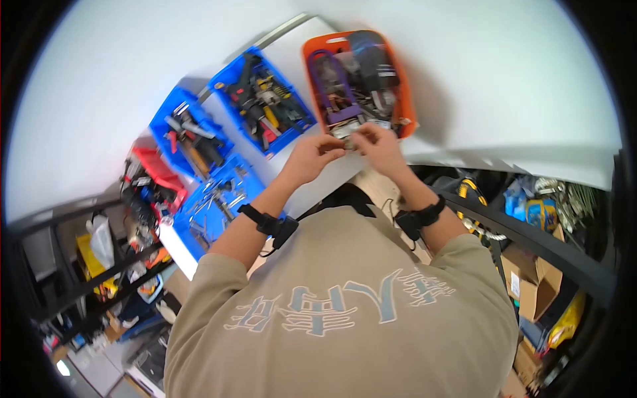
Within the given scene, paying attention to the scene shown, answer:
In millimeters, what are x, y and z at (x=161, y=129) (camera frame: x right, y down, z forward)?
(-592, -273, 577)

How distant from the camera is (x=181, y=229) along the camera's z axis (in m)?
0.696

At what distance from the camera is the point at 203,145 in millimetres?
641

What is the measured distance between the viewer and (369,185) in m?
1.450

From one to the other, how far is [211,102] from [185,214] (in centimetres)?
45.2

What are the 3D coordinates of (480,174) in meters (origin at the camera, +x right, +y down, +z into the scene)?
(0.687, -0.110, 0.642)

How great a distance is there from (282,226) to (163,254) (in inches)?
40.20

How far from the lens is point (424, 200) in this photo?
36.4cm

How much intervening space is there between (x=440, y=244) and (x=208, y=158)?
2.370 ft

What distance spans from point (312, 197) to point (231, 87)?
0.457 m

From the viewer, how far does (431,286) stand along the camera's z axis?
0.210 m

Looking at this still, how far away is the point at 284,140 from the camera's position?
1.979 feet

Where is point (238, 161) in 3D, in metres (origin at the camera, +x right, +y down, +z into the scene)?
(-0.269, -0.136, 0.666)

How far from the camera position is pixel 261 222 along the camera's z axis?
361mm

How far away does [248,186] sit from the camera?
69.5 centimetres

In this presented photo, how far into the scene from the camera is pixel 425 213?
0.358m

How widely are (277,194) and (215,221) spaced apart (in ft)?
1.587

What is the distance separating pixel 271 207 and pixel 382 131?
0.846ft
